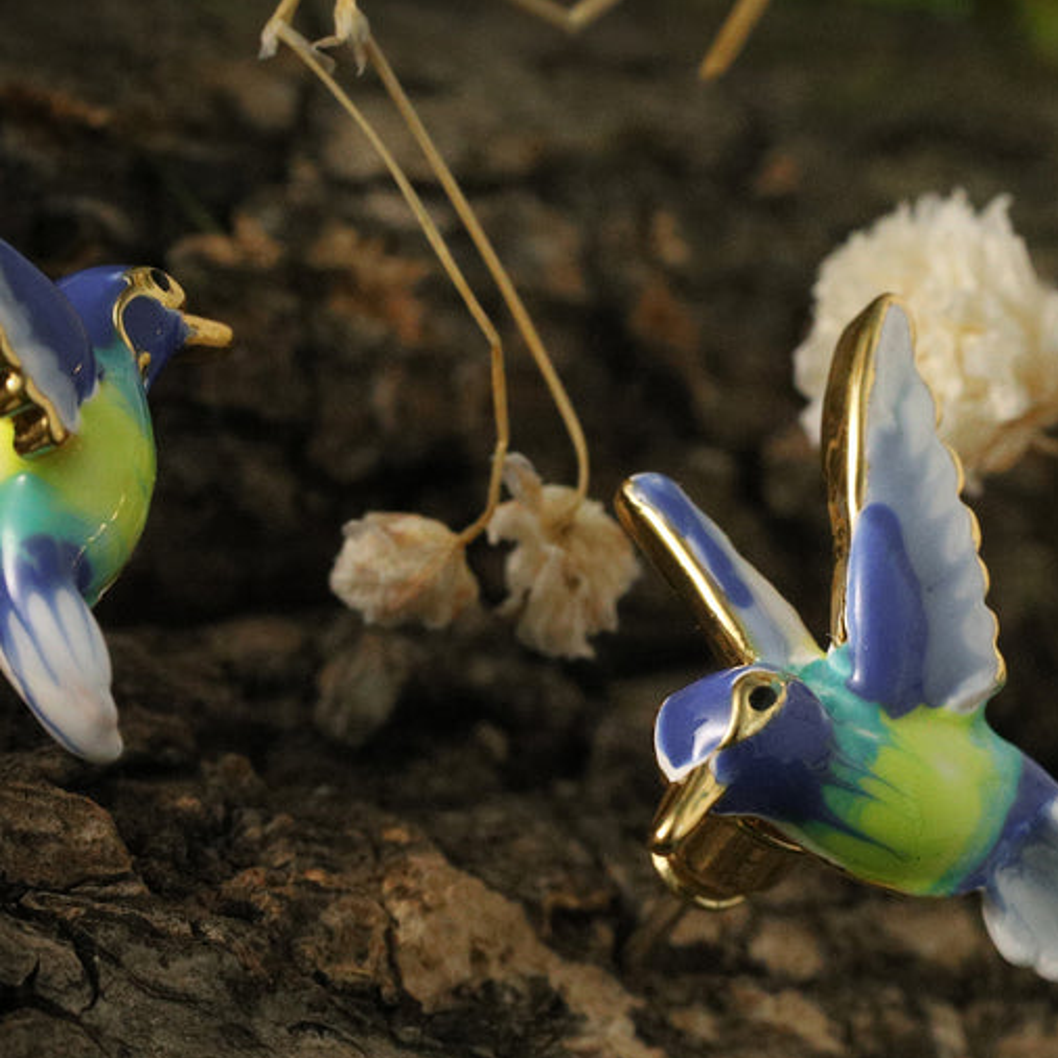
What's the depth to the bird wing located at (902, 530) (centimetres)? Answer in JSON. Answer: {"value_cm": 6.3}
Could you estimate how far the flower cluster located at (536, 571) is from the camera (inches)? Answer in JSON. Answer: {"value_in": 2.8}
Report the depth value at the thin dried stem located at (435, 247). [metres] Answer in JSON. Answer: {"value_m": 0.071}
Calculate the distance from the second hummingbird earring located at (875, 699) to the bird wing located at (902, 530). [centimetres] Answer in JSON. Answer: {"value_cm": 0.4}
